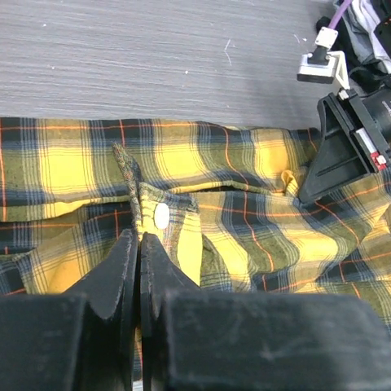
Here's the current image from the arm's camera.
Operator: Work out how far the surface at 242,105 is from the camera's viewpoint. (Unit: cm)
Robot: 51.5 cm
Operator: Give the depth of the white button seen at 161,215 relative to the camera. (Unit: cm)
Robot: 16.5 cm
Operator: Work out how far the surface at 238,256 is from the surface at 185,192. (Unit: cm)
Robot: 9.7 cm
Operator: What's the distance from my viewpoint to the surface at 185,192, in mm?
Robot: 391 mm
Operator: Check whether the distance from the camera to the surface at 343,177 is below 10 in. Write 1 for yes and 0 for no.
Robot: 0
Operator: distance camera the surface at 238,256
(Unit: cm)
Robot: 33.3 cm
